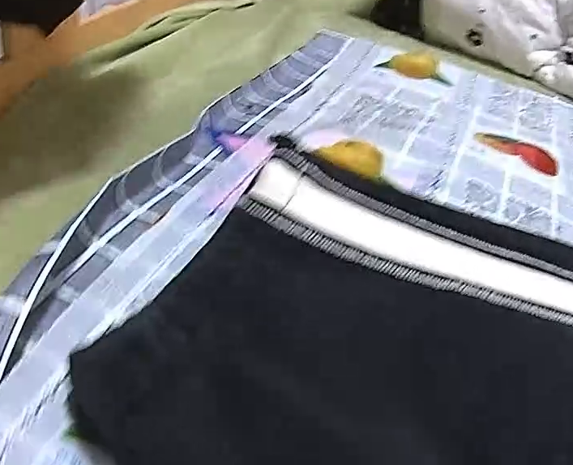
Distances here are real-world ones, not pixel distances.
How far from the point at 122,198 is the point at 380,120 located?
0.237 meters

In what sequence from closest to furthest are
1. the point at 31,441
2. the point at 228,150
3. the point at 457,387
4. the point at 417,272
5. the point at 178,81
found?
1. the point at 31,441
2. the point at 457,387
3. the point at 417,272
4. the point at 228,150
5. the point at 178,81

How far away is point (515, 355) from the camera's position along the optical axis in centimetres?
21.6

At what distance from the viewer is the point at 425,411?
0.622ft

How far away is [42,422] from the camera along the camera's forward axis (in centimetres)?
17.7

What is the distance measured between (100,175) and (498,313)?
27.2cm

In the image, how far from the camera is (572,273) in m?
0.263

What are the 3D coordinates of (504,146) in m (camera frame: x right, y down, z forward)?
(0.191, -0.085, 0.417)

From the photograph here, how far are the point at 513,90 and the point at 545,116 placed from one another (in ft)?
0.177

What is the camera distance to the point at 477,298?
24.0 cm

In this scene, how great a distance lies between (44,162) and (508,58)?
0.583 metres

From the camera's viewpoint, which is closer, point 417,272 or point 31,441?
point 31,441

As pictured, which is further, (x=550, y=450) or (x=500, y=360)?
(x=500, y=360)

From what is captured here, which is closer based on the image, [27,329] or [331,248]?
[27,329]

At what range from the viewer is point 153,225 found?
292 mm

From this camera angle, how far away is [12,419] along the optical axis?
0.175 m

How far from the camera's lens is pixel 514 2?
1.905 feet

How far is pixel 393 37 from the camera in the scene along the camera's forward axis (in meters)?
0.691

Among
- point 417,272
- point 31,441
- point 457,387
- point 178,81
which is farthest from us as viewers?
point 178,81

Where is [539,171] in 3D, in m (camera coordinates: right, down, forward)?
(0.214, -0.061, 0.393)

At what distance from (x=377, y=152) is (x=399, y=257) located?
0.468 feet

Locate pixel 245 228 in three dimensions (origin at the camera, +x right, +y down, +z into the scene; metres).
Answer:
(-0.022, -0.002, 0.261)
